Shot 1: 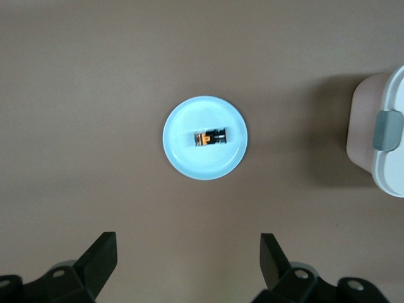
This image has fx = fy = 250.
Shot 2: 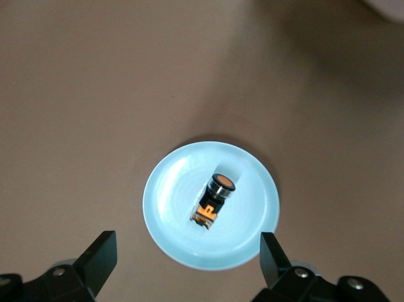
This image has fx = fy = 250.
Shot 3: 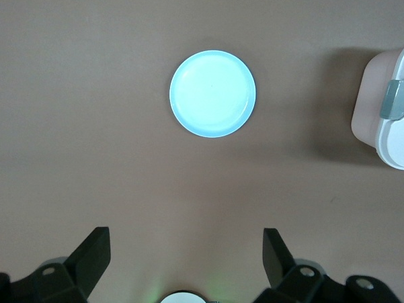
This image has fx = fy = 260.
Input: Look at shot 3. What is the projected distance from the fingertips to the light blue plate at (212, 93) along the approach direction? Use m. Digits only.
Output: 0.417
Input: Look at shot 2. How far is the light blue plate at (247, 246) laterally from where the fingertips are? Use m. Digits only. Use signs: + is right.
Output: +0.073
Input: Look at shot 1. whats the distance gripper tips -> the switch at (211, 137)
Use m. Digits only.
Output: 0.362
